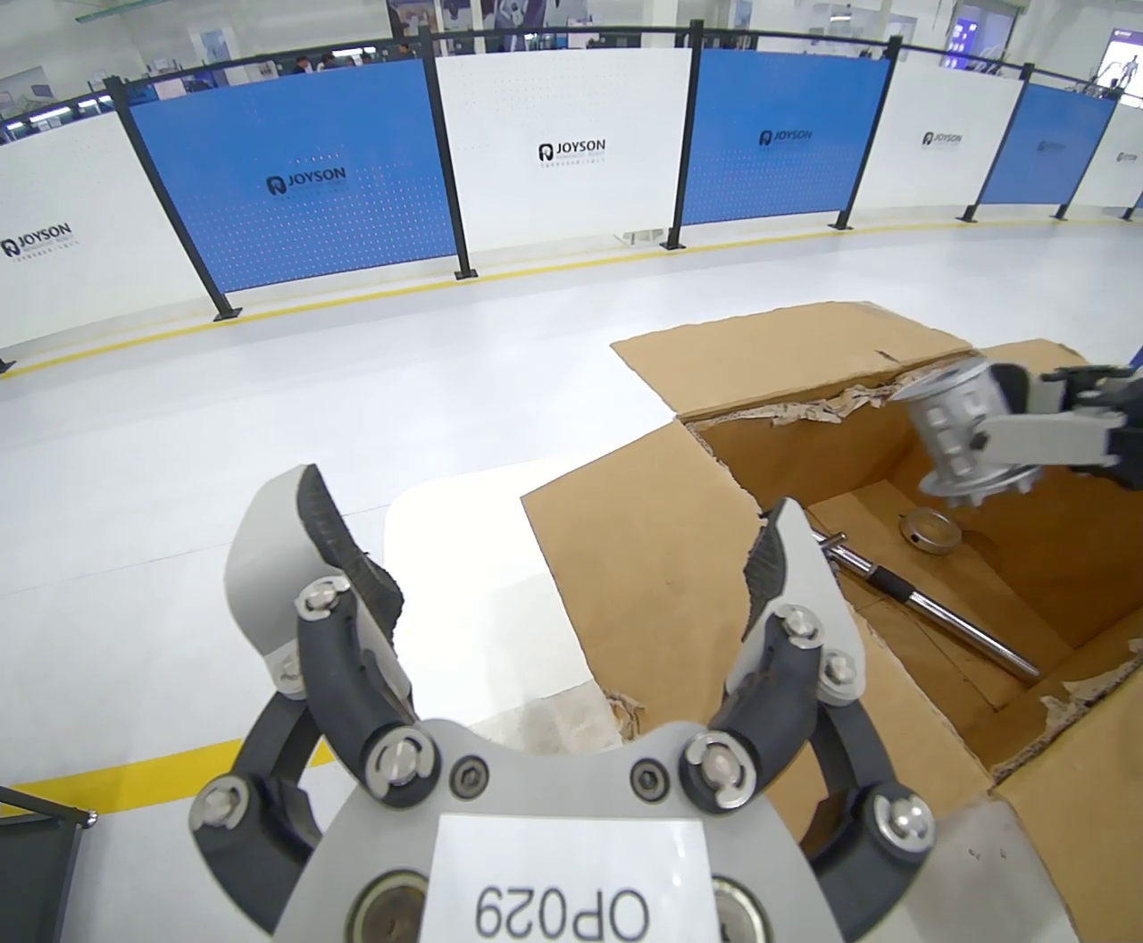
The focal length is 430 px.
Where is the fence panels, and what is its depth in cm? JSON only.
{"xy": [293, 204], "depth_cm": 218.1}
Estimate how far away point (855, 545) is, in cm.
40.6
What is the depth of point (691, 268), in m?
2.68
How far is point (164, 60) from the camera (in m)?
1.98
